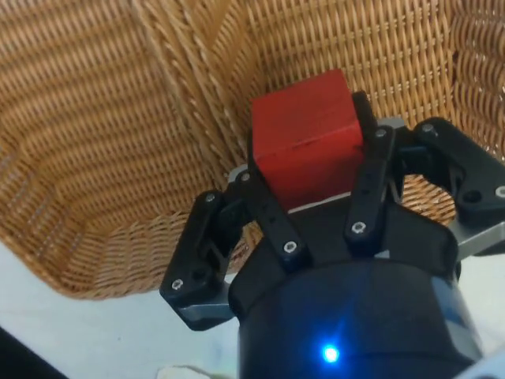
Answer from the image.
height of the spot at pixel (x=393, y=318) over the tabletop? 0.249 metres.
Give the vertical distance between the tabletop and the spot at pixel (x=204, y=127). 0.059 metres.
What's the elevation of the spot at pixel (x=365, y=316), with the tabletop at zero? 0.248 metres.
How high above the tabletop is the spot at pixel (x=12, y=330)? 0.000 metres.
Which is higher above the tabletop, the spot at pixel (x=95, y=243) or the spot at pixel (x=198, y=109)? The spot at pixel (x=198, y=109).
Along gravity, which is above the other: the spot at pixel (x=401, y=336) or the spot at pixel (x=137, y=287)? The spot at pixel (x=401, y=336).
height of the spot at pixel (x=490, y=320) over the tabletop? 0.000 metres.
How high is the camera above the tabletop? 0.306 metres.
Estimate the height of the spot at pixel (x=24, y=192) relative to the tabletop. 0.030 metres.
